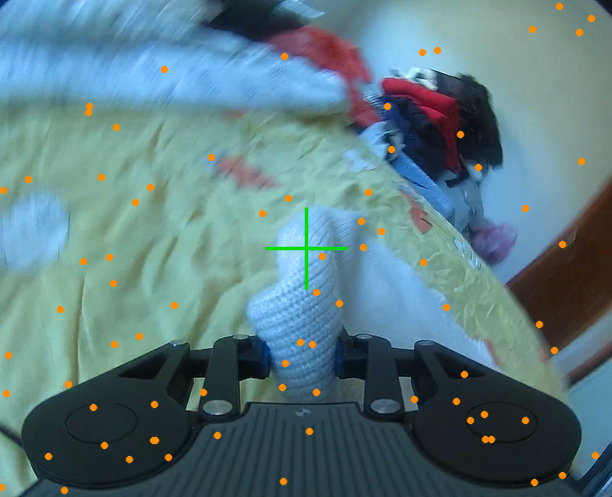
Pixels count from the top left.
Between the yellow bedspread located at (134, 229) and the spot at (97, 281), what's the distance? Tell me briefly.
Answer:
Straight line: 0.052 metres.
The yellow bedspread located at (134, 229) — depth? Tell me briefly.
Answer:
0.183 metres from the camera.
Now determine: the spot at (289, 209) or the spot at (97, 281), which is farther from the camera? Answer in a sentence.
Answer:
The more distant is the spot at (289, 209).
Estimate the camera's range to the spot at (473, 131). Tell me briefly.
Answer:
Depth: 1.500 metres.
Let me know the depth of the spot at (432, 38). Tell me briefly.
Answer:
Looks like 1.690 metres.
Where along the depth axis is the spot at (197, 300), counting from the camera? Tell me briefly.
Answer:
0.179 metres or so.
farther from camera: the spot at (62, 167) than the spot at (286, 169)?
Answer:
No.
